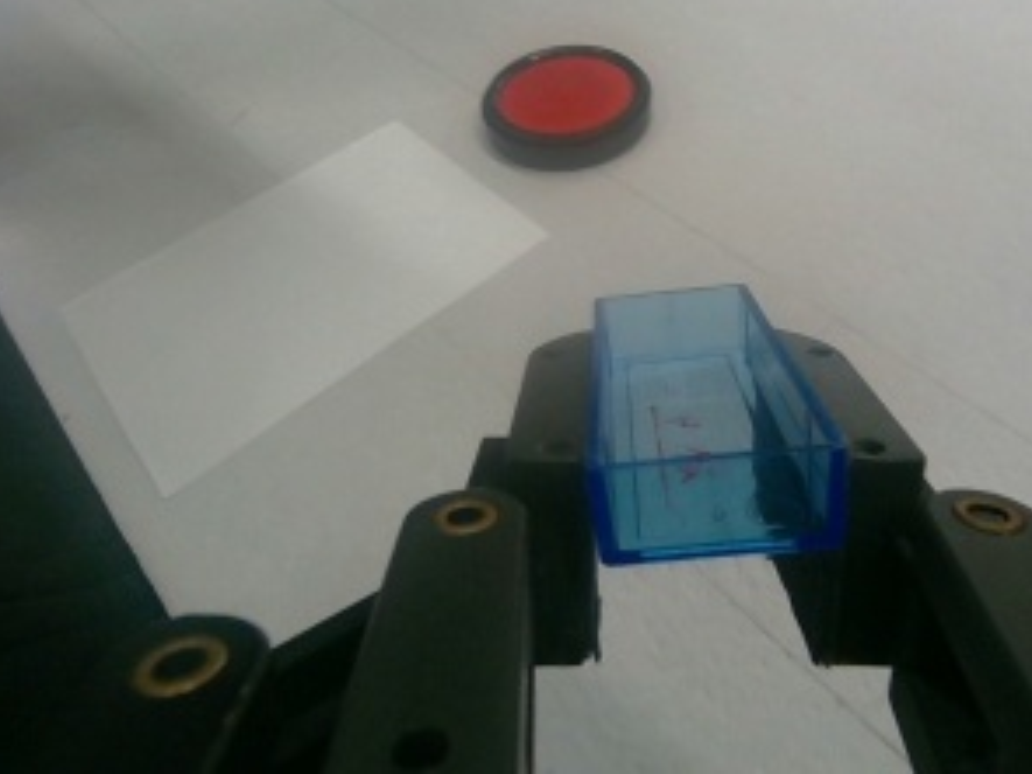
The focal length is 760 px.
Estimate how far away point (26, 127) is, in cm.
34.6
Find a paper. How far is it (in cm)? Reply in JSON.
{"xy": [229, 327], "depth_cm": 26.1}
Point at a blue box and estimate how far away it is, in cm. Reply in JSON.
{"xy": [708, 502], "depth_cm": 7.5}
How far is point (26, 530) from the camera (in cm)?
21.7
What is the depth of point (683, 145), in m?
0.301
